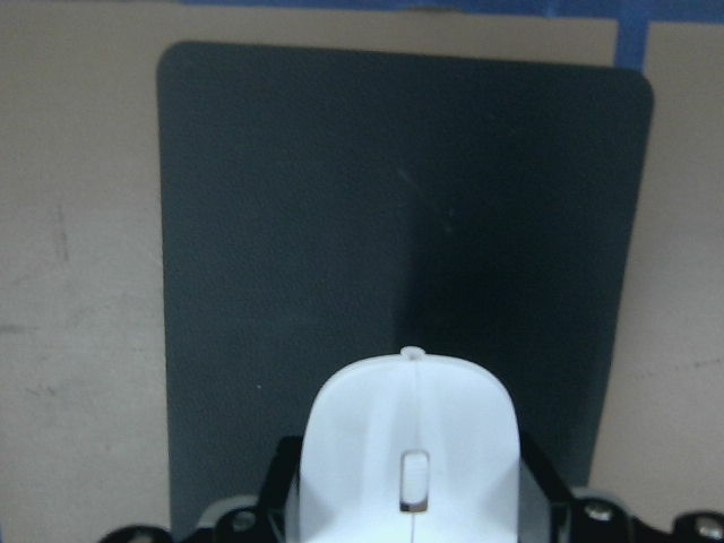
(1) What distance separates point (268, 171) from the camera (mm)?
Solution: 172 mm.
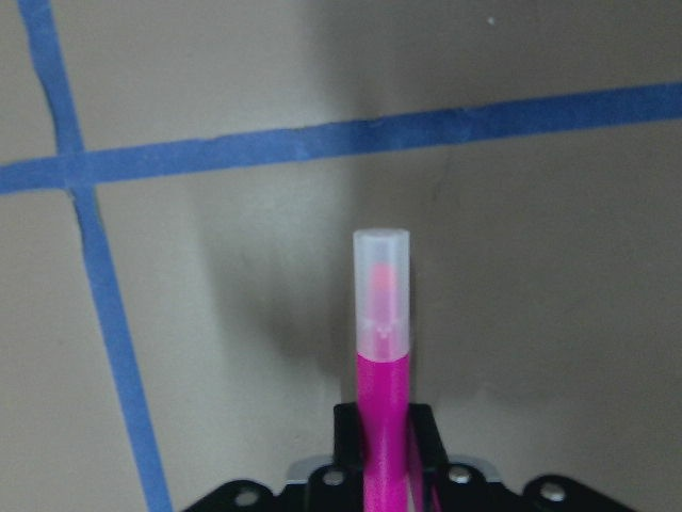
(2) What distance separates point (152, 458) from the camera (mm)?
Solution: 181 mm.
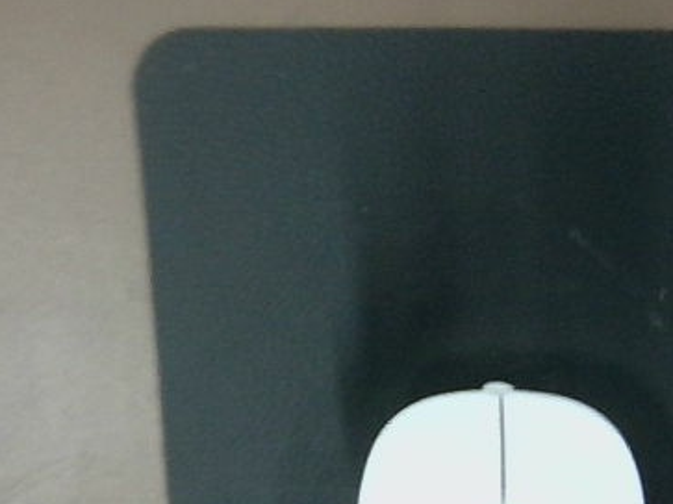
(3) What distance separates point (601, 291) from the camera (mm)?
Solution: 179 mm.
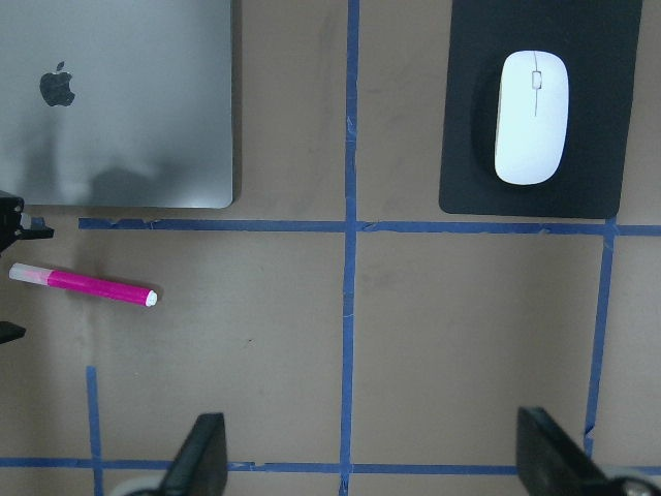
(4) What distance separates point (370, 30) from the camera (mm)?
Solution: 413 mm.
